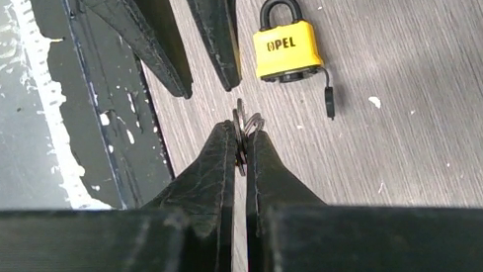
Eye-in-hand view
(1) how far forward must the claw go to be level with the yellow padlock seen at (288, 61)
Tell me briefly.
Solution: 5.2 in or so.
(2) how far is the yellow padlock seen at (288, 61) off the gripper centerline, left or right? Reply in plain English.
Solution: 1.2 in right to line up with the yellow padlock seen at (288, 61).
